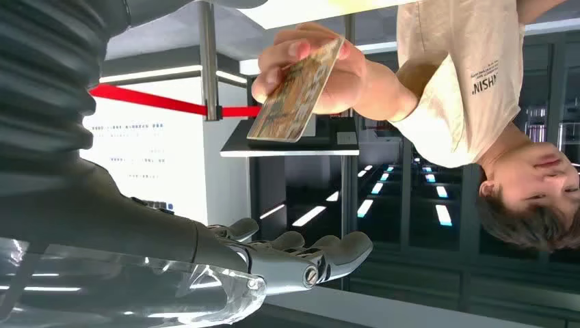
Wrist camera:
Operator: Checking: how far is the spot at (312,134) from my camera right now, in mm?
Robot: Roughly 1056 mm.
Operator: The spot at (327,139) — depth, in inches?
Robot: Roughly 40.5 in.
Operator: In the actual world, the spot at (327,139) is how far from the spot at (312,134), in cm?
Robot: Roughly 6.0 cm.
